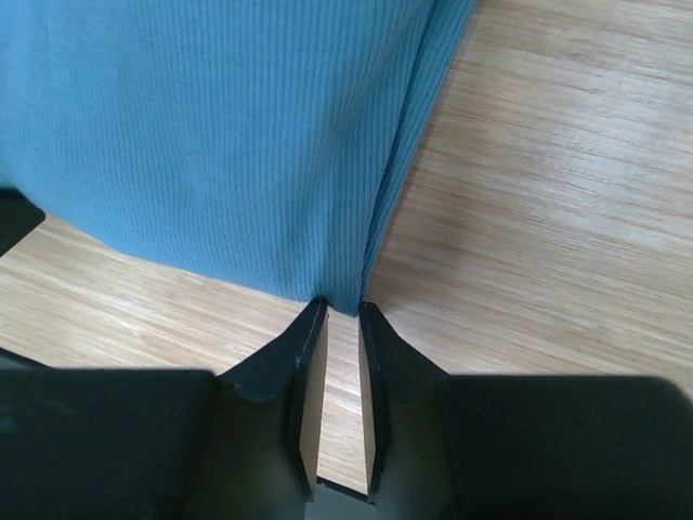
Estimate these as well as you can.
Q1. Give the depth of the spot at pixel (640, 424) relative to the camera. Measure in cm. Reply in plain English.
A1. Relative to the camera, the spot at pixel (640, 424) sits at a depth of 3.3 centimeters.

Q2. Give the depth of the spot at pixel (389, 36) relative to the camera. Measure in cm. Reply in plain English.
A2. Relative to the camera, the spot at pixel (389, 36) sits at a depth of 9.7 centimeters.

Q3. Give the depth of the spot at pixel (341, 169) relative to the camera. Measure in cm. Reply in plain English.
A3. Relative to the camera, the spot at pixel (341, 169) sits at a depth of 12.1 centimeters.

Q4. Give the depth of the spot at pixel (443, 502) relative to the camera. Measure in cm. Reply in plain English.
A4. Relative to the camera, the spot at pixel (443, 502) sits at a depth of 3.5 centimeters.

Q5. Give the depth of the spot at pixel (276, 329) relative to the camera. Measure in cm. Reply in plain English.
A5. Relative to the camera, the spot at pixel (276, 329) sits at a depth of 17.0 centimeters.

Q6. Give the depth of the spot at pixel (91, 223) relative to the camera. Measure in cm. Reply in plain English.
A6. Relative to the camera, the spot at pixel (91, 223) sits at a depth of 14.7 centimeters.

